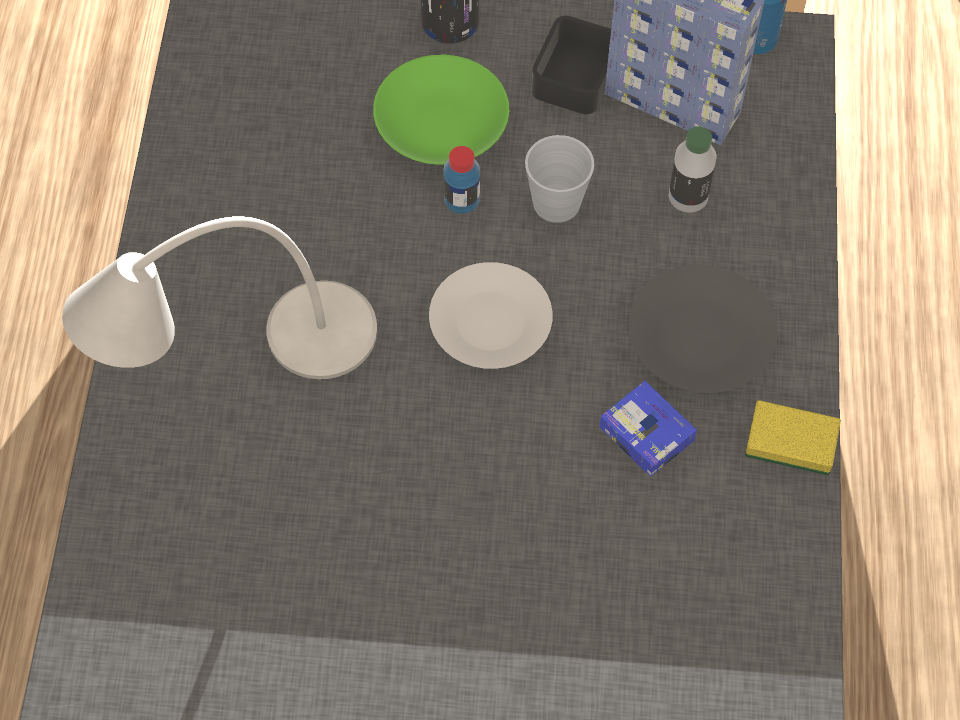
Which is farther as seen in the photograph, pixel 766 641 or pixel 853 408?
pixel 853 408

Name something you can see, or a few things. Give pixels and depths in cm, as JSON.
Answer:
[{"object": "bowl", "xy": [440, 108], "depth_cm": 235.0}, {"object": "cup", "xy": [558, 176], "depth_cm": 228.5}]

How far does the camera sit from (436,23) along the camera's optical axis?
236.9 cm

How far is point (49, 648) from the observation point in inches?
78.81

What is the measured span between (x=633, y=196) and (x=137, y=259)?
0.669 metres

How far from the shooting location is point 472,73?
2.354m

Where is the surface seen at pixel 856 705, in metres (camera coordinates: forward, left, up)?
(2.644, -0.532, -0.488)

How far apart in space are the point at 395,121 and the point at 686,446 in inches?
22.13

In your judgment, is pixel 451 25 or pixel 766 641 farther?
pixel 451 25

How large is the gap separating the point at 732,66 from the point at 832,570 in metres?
0.600

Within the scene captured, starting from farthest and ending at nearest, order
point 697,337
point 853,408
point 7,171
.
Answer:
point 7,171
point 853,408
point 697,337

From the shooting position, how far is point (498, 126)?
2314mm

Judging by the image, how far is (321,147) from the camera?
232.4cm

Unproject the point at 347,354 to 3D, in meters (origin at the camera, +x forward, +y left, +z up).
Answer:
(2.160, 0.153, 0.006)

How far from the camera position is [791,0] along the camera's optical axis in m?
2.816

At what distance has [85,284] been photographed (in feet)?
6.349

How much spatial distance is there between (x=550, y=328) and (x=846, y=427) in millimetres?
844

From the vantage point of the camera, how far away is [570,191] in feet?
7.205
